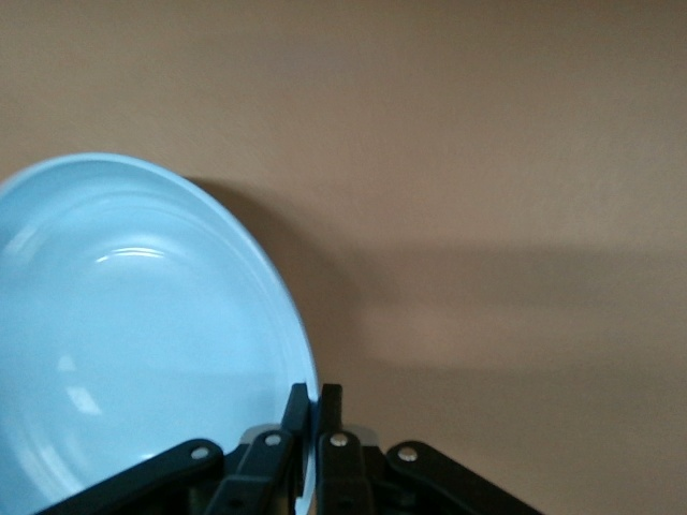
Q1. If I'm looking through this camera, how far away is the blue plate seen at (130,343) in centimetres? Digits only.
A1. 18.4

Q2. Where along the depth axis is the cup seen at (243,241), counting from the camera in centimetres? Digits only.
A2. Not in frame

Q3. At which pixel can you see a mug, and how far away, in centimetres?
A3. No mug in view

Q4. What's the distance between the point at (244,311) and the point at (276,85) in centimetres? Digits only.
A4. 10.6

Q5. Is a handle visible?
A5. No

